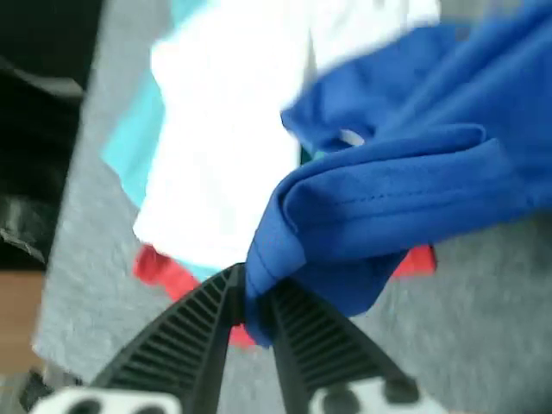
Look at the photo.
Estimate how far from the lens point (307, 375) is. 3.3 in
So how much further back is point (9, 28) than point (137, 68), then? 12.8 in
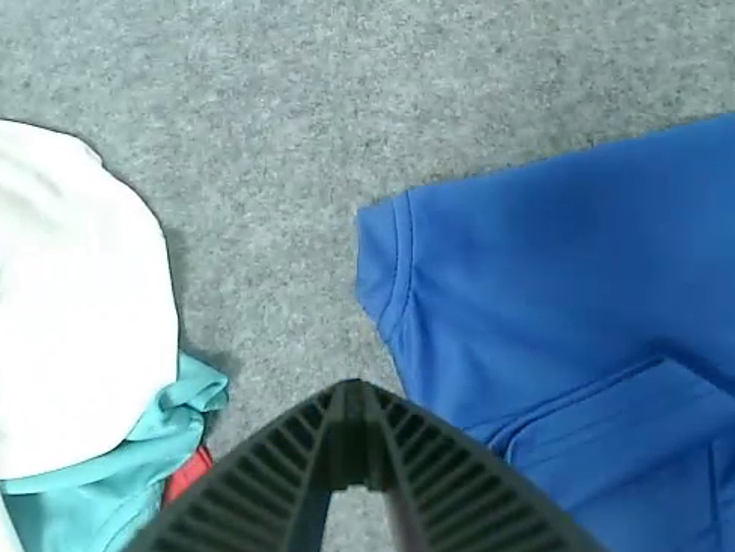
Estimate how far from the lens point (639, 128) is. 12.5 in
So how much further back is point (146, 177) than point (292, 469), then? 10.0 in
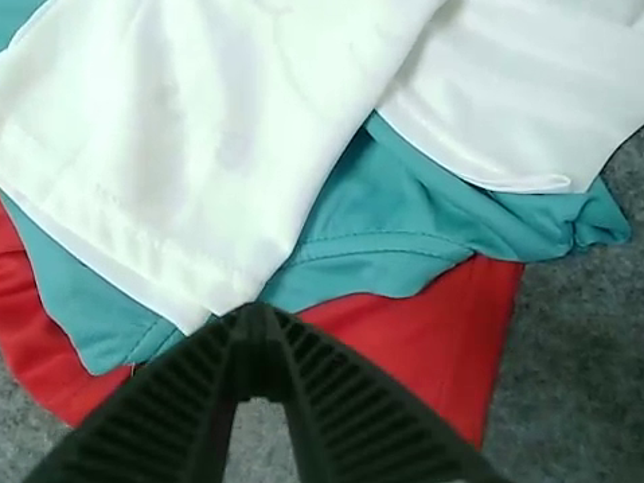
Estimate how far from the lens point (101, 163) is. 8.7 in
